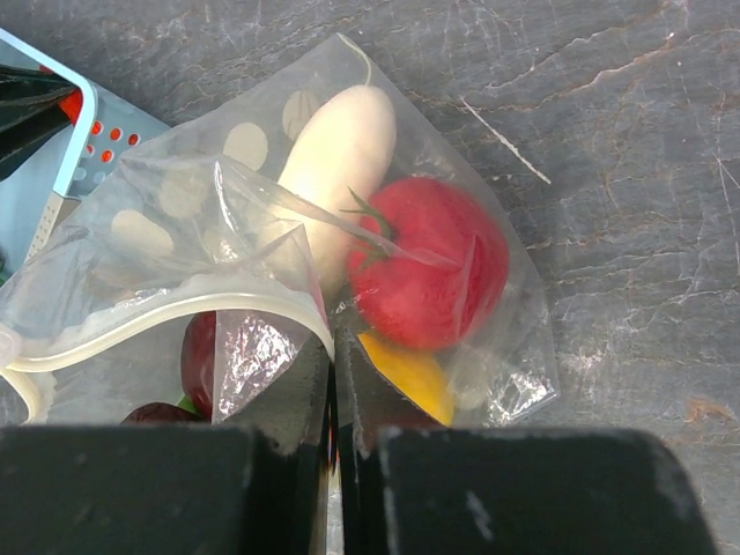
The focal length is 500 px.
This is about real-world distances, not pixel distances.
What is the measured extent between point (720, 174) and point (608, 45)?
0.08m

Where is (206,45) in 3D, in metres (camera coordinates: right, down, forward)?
(-0.113, -0.160, 0.338)

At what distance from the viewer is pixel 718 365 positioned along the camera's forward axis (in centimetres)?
24.9

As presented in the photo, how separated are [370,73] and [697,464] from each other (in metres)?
0.27

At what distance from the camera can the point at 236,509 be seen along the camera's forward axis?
31 millimetres

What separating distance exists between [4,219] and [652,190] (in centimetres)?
47.6

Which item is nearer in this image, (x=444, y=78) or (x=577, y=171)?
(x=577, y=171)

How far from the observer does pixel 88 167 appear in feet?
0.91

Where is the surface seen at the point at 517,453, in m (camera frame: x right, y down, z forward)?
(0.010, 0.012, 0.034)

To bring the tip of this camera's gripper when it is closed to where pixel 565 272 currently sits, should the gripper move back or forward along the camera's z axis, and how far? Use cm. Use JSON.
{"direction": "forward", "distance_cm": 12.0}

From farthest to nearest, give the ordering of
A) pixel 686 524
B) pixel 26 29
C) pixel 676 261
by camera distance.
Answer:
pixel 26 29
pixel 676 261
pixel 686 524

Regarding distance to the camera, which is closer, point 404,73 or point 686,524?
point 686,524

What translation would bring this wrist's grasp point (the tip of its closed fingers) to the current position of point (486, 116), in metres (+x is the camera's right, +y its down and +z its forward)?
(0.075, -0.106, 0.131)

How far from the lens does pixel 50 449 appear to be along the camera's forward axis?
32 millimetres

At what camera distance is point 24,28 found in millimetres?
394

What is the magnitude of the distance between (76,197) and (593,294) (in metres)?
0.29

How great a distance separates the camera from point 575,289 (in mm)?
268

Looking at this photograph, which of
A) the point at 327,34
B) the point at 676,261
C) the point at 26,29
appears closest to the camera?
the point at 676,261

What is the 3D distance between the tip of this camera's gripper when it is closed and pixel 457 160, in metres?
0.17

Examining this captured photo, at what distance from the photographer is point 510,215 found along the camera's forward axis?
10.92 inches

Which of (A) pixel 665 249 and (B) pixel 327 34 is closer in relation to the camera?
(A) pixel 665 249

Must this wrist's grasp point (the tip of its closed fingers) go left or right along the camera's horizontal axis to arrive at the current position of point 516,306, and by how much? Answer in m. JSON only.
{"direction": "right", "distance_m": 0.089}

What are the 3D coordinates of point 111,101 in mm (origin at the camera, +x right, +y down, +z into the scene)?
(-151, -103, 281)

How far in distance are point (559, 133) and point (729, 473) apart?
0.609 feet

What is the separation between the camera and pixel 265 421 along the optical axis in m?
0.08

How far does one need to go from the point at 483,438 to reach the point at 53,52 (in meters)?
0.48

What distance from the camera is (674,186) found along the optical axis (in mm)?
253
